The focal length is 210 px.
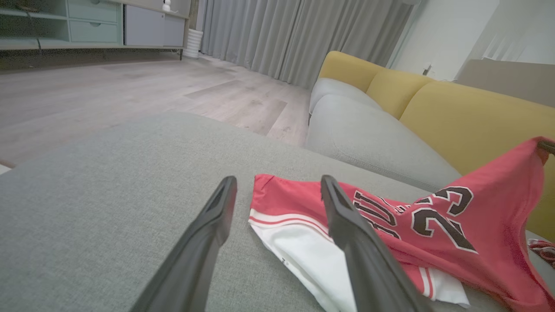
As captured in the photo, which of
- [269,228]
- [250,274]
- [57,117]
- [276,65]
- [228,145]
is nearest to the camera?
[250,274]

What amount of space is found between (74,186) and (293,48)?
12.385 feet

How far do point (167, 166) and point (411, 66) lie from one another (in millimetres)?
2934

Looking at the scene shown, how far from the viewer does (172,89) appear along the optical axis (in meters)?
1.669

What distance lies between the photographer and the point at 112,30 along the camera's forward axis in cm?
163.7

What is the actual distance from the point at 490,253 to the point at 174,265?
14.31 inches

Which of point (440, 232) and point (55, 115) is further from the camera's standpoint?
point (55, 115)

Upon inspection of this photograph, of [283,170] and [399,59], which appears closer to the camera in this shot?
[283,170]

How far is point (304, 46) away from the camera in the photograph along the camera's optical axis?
3389 mm

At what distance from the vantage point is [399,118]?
1.623m

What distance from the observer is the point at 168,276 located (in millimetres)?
57

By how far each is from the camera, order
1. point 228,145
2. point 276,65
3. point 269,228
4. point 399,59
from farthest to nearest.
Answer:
1. point 276,65
2. point 399,59
3. point 228,145
4. point 269,228

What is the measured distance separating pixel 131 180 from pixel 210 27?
409.8 cm

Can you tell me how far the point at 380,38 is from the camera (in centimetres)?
317.0

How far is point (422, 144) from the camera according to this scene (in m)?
0.985

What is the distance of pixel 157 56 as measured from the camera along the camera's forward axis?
2.467m

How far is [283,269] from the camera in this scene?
0.210 metres

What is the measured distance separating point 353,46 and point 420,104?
7.994 ft

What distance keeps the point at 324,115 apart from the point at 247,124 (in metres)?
0.629

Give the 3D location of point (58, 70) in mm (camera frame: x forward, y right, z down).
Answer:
(1378, -1522, -662)

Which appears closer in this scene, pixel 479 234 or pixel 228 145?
pixel 479 234

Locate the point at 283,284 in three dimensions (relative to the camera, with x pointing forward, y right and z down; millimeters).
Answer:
(198, 5, 112)

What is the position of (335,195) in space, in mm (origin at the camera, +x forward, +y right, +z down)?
(90, 25, 13)
